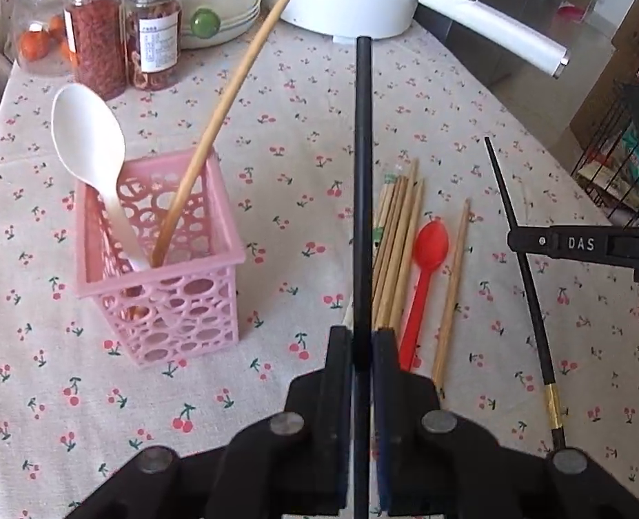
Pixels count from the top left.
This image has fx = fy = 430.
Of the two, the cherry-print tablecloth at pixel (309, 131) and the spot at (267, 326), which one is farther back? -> The cherry-print tablecloth at pixel (309, 131) is further.
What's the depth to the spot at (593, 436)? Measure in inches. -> Roughly 9.5 inches.
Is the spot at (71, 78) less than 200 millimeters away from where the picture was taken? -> No
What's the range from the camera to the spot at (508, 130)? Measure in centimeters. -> About 44.7 centimeters.
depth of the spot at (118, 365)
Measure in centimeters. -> Maybe 23.8 centimeters.
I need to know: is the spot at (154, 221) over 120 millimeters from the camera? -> Yes
